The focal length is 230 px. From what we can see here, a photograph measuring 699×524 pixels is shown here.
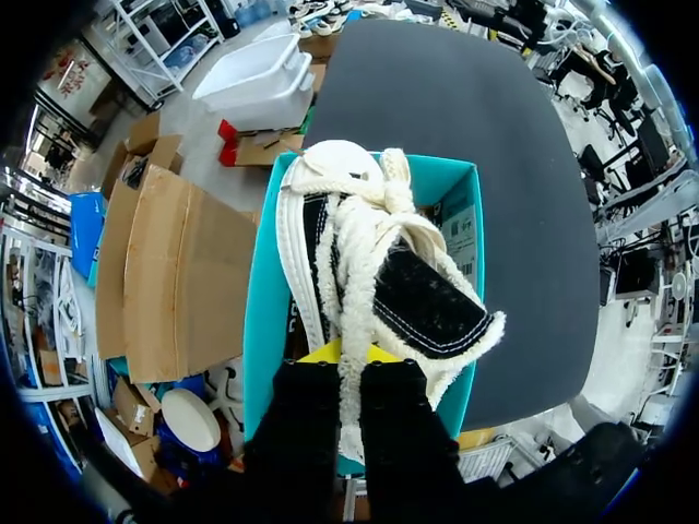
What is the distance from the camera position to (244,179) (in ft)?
4.057

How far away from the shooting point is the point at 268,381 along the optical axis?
225 millimetres

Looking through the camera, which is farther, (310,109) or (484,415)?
(310,109)

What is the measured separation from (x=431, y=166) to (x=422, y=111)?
0.269 metres

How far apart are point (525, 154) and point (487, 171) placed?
0.463 ft

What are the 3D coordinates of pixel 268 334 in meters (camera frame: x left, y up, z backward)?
(0.091, -0.085, -0.231)

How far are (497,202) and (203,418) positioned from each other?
1304 mm

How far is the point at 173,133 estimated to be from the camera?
4.677 feet

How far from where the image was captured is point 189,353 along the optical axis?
418 millimetres

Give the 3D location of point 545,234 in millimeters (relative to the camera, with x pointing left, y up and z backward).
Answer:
(-378, 44, -331)

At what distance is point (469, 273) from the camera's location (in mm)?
208

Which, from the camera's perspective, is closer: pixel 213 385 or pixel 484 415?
pixel 484 415

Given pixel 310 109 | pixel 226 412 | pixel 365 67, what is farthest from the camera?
pixel 226 412

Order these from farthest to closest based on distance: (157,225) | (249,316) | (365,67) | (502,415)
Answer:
(365,67)
(157,225)
(502,415)
(249,316)

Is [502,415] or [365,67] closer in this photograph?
[502,415]

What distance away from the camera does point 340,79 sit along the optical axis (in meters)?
0.428

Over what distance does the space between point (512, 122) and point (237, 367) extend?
1.512 metres

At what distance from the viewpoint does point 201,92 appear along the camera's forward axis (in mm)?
585

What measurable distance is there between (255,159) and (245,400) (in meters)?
0.953

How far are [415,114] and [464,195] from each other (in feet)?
0.907

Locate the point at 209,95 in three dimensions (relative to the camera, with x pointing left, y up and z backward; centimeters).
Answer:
(51.5, 58.2, -55.9)

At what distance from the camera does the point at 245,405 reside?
180 mm

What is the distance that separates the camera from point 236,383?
102.5 cm
